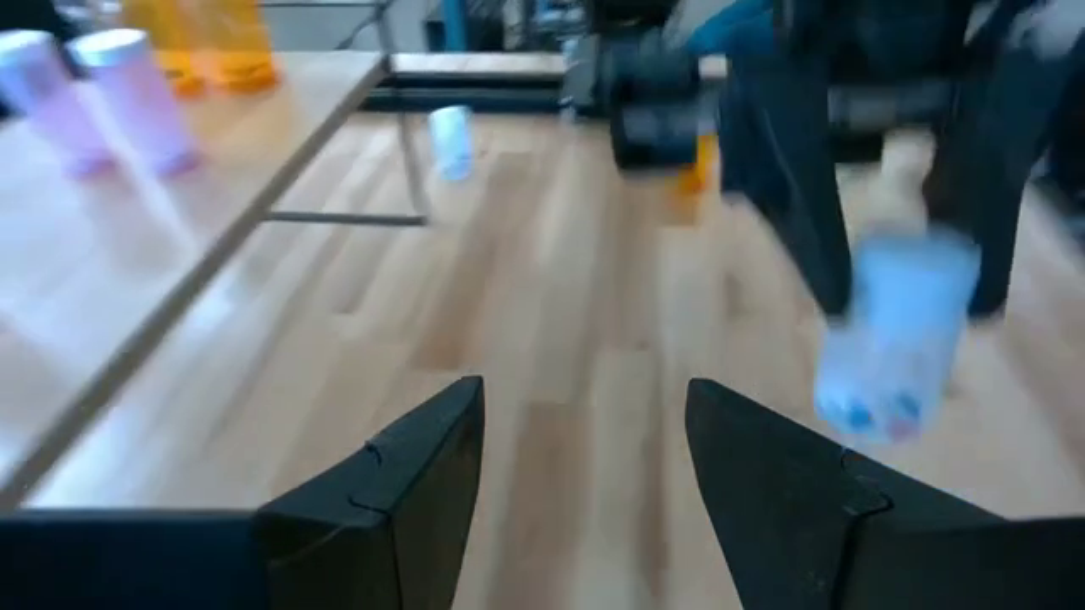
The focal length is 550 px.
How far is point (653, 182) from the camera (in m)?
0.516
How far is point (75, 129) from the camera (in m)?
0.264
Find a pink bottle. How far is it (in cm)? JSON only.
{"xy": [111, 51], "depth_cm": 23.2}
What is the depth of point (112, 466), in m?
0.320
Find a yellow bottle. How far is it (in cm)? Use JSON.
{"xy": [231, 70], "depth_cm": 33.9}
